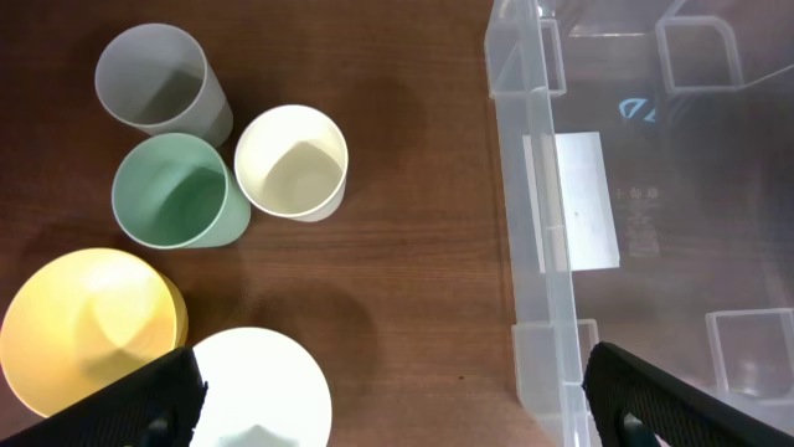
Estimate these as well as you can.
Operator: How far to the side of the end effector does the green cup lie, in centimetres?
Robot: Left by 18.0 centimetres.
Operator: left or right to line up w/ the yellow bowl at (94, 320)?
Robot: Left.
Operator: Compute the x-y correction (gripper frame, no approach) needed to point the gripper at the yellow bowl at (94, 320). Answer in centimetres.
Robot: Left by 24.7 centimetres, down by 14.0 centimetres.
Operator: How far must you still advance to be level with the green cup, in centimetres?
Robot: About 23.3 centimetres.
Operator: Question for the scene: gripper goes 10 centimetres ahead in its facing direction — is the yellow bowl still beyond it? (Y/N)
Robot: Y.
